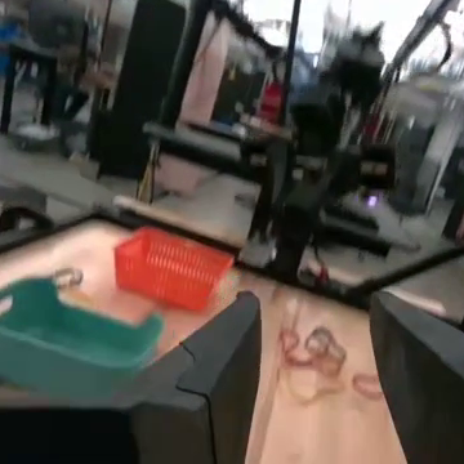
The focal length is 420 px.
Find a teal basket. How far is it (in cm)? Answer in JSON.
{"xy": [22, 340], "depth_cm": 33.4}
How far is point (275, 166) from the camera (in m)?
0.478
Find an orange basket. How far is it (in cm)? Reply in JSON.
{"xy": [174, 276], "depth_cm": 55.7}
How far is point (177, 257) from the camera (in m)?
0.658
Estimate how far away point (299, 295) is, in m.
0.740
